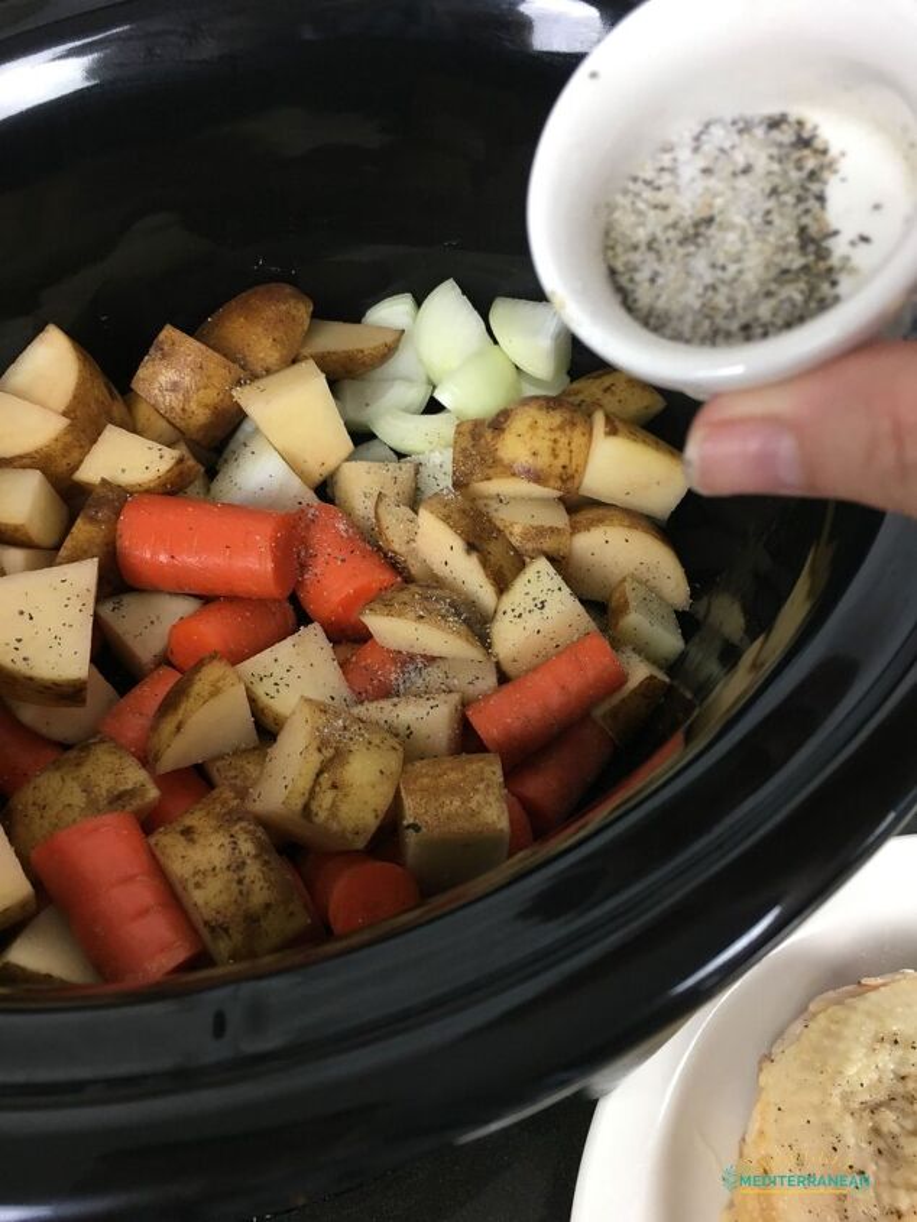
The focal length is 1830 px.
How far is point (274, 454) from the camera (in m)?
0.51
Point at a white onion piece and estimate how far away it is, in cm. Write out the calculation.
Pixel: (259, 477)
Edge pixels: (220, 463), (316, 499)
Size in pixels = √((316 − 220)² + (499 − 463)²) = 103 px
Real size ≈ 2.9 cm
Distance from the camera = focal length × real size / size in pixels = 1830 × 2.9 / 103 = 51.5 cm
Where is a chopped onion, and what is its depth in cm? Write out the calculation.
Pixel: (447, 330)
Edge pixels: (441, 381), (454, 281)
Size in pixels = √((454 − 441)² + (381 − 281)²) = 101 px
Real size ≈ 2.9 cm
Distance from the camera = focal length × real size / size in pixels = 1830 × 2.9 / 101 = 52.5 cm
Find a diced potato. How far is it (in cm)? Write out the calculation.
Pixel: (230, 882)
Edge pixels: (181, 817), (281, 949)
Size in pixels = √((281 − 181)² + (949 − 817)²) = 166 px
Real size ≈ 3.7 cm
Distance from the camera = focal length × real size / size in pixels = 1830 × 3.7 / 166 = 40.8 cm
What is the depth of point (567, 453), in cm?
48.5
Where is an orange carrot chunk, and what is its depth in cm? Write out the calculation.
Pixel: (206, 548)
Edge pixels: (117, 537), (295, 560)
Size in pixels = √((295 − 117)² + (560 − 537)²) = 179 px
Real size ≈ 4.7 cm
Distance from the camera = focal length × real size / size in pixels = 1830 × 4.7 / 179 = 48.1 cm
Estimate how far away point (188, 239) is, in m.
0.51
